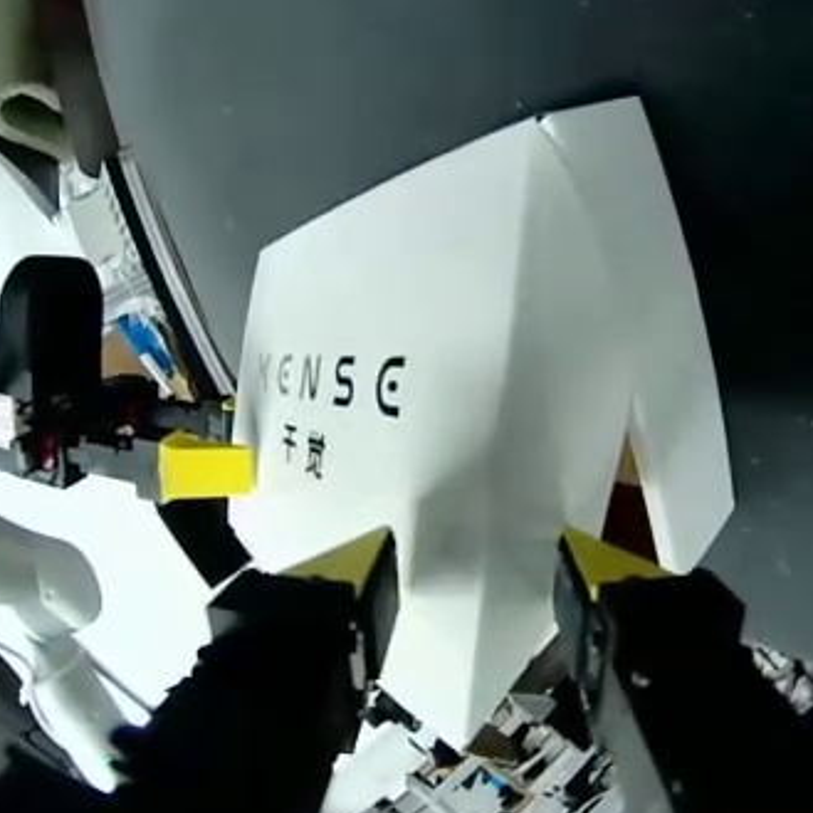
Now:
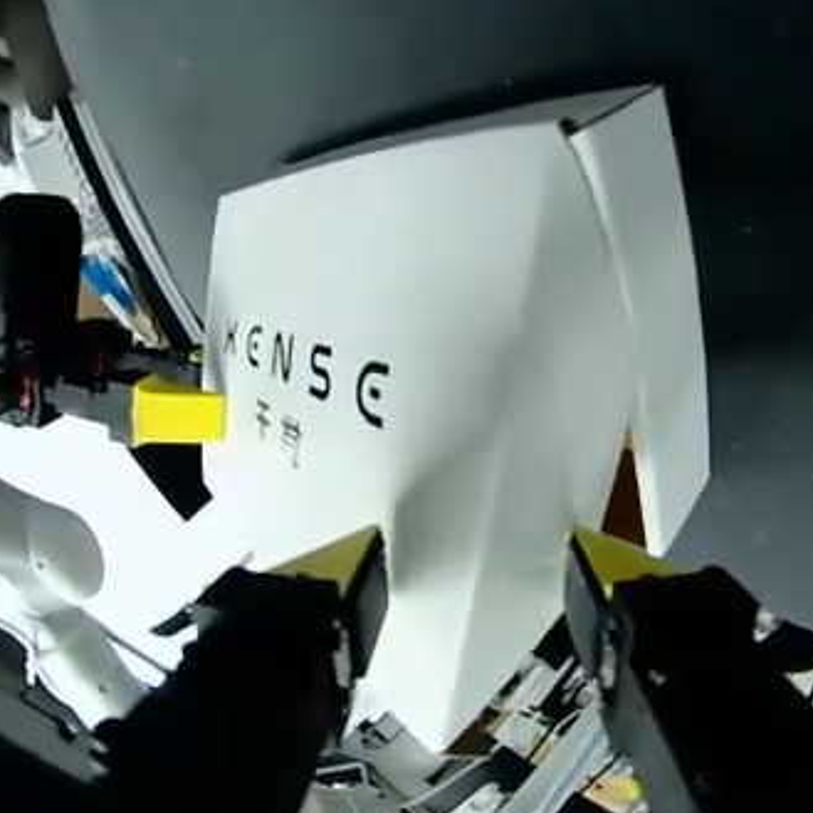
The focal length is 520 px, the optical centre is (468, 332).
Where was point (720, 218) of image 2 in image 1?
[712, 222]
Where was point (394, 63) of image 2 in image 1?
[413, 104]
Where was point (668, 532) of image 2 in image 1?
[687, 558]
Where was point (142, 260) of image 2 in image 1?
[180, 319]
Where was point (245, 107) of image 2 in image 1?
[282, 157]
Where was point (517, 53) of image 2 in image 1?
[520, 84]
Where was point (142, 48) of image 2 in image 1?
[188, 102]
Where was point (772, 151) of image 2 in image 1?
[753, 148]
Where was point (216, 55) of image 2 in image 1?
[256, 107]
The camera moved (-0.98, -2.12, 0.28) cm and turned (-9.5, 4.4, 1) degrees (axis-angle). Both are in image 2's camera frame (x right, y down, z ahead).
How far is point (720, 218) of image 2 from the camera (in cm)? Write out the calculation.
Same point in image 1: (712, 222)
Lens distortion: too large to triangulate
Estimated depth ≈ 11.7 cm
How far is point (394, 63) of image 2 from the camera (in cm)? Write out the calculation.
Same point in image 1: (413, 104)
Lens distortion: too large to triangulate
Estimated depth ≈ 15.6 cm
